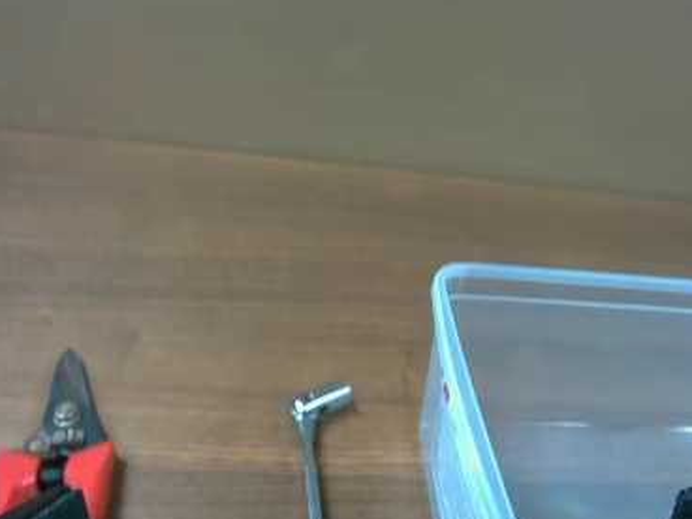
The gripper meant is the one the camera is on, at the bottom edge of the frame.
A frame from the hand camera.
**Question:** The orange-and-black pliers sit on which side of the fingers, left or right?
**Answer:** left

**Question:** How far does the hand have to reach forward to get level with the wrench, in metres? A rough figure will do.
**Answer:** 0.20

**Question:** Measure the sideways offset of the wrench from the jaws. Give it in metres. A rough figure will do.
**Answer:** left 0.03

